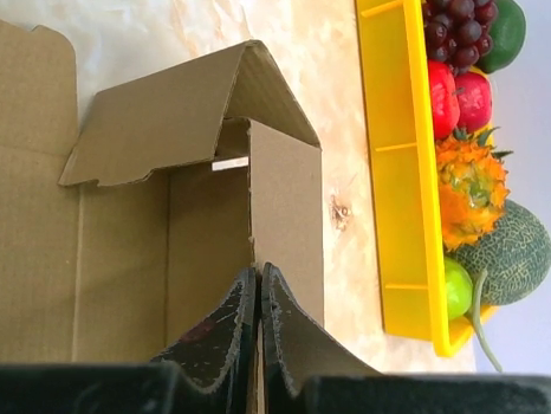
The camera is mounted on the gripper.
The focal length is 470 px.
What is the depth value of the spot at column 208, row 374? -> 7.0 centimetres
Looking at this photo, what's the depth of the spot at column 470, row 180? -> 39.5 centimetres
Judge whether the spot at column 478, row 245 lies more than 20 centimetres away from the camera. Yes or no? -> yes
Which of the spot at column 228, row 238 or the spot at column 290, row 167 is the shorter distance from the camera? -> the spot at column 290, row 167
I'm trying to figure out if the spot at column 103, row 83 or the spot at column 303, row 195 is closer to the camera. Which? -> the spot at column 303, row 195
How much distance lies between the spot at column 208, row 374 and the spot at column 470, row 180, point to point? -> 37.3 centimetres
